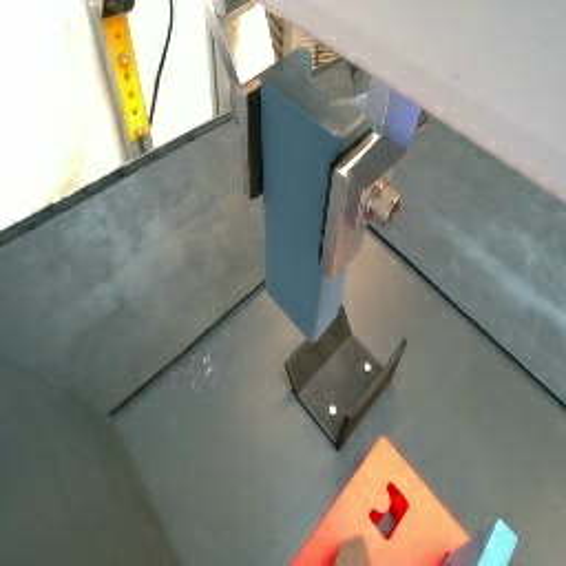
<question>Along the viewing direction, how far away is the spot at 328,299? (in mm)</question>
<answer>Close to 168 mm.</answer>
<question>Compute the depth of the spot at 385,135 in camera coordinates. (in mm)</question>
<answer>102 mm, roughly.</answer>
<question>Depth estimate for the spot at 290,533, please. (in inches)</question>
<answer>It's about 15.7 in away.</answer>
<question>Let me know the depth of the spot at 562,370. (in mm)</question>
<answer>Somewhere near 495 mm.</answer>
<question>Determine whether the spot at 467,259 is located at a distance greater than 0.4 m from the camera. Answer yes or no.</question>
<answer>yes</answer>
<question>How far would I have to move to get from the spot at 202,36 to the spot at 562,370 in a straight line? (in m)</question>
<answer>Straight line: 0.669 m.</answer>
